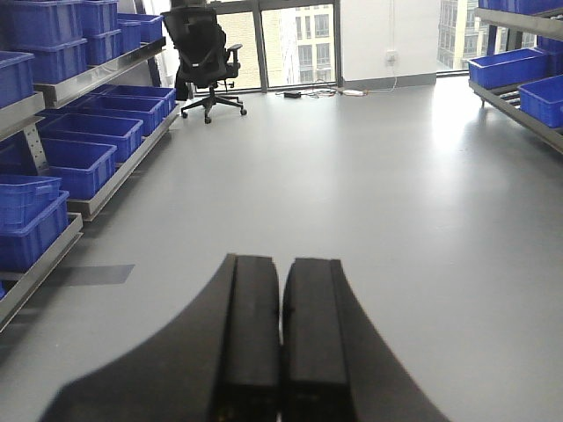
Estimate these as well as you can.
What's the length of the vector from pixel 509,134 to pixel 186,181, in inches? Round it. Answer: 85
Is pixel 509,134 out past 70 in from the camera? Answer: Yes
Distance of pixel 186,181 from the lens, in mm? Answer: 2734
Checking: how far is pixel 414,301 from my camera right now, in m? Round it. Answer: 1.52
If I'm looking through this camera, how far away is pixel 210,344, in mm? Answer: 82
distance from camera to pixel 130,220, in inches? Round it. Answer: 91
